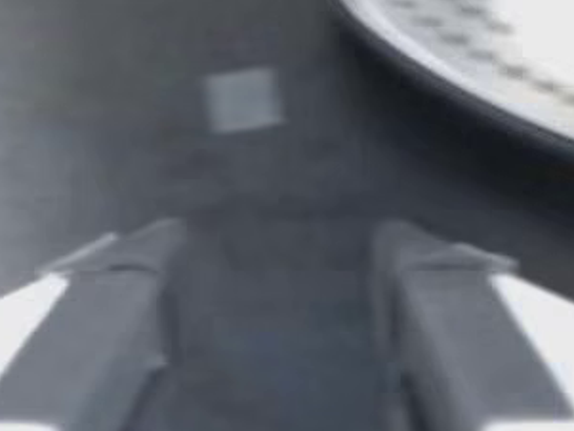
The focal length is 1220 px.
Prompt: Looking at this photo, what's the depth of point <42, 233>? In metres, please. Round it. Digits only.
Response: 0.36

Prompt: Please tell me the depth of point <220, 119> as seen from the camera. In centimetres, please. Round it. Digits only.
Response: 37

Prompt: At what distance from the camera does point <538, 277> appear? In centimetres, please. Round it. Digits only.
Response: 34

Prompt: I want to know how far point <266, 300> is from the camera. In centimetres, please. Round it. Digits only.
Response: 35

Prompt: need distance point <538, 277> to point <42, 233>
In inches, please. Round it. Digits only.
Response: 6

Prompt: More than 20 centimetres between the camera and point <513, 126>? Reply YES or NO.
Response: YES

